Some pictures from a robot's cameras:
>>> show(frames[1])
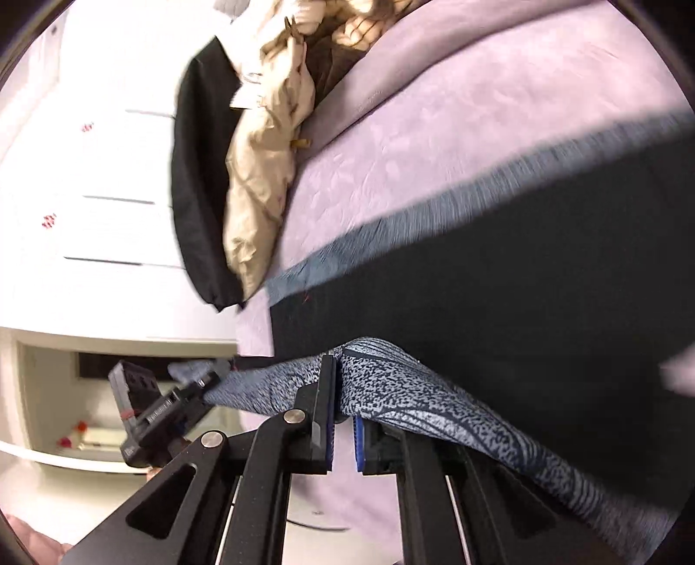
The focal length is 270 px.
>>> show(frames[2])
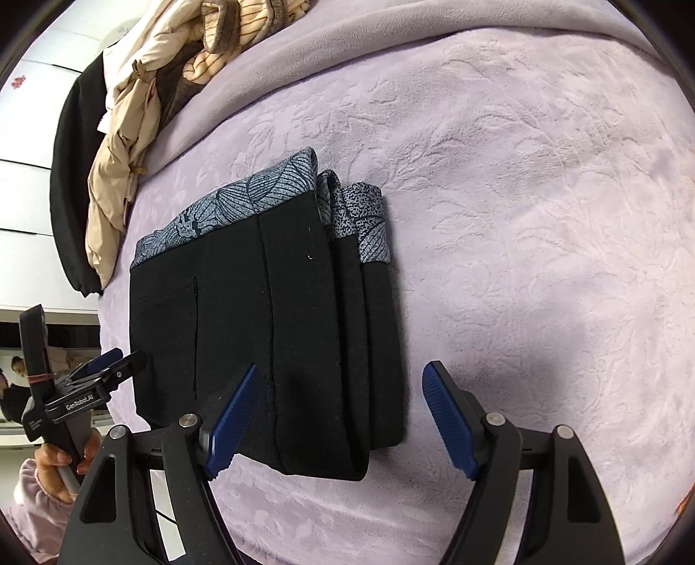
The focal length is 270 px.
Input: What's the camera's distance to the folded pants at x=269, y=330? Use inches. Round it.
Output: 6
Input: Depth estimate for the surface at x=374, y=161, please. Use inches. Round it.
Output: 7
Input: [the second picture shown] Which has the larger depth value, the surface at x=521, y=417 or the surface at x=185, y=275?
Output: surface at x=185, y=275
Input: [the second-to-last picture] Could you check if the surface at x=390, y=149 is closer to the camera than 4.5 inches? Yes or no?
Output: No.
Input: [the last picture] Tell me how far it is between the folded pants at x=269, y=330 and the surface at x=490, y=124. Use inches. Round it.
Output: 8
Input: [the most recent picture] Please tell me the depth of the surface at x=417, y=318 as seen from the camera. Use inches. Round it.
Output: 6
